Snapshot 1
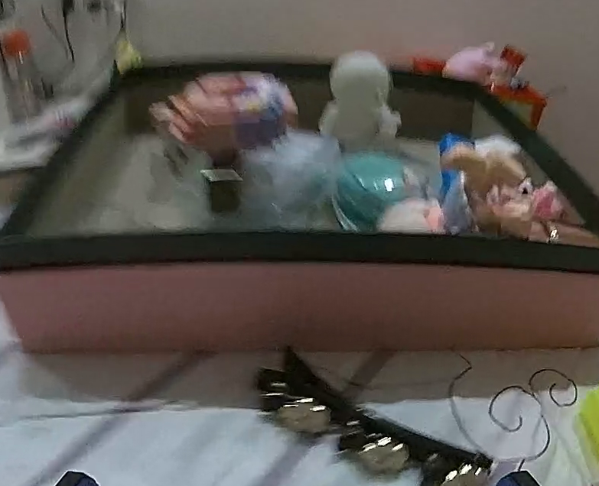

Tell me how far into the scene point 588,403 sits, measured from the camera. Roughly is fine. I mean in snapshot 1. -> The depth at point 588,403 is 16cm.
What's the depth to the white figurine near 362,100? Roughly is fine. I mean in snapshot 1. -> The estimated depth of the white figurine near 362,100 from the camera is 31cm.
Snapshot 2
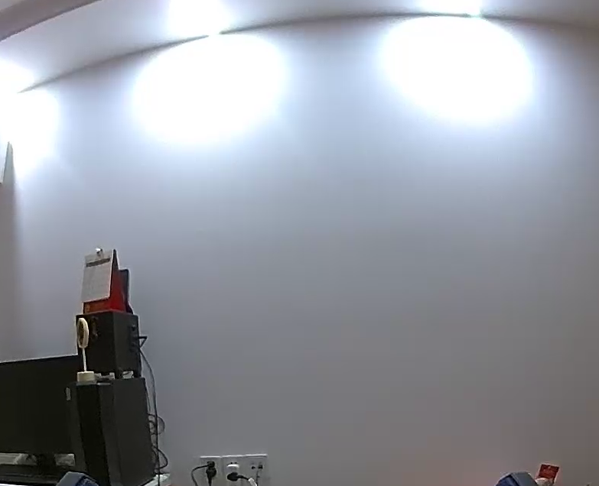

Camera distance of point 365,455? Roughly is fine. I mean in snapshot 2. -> The distance from the camera to point 365,455 is 149cm.
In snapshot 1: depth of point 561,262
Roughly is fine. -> Relative to the camera, point 561,262 sits at a depth of 17cm.
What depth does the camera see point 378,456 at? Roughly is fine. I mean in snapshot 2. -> The z-distance from the camera to point 378,456 is 148cm.
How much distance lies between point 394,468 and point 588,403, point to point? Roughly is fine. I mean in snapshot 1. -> As the crow flies, point 394,468 to point 588,403 is 9cm.
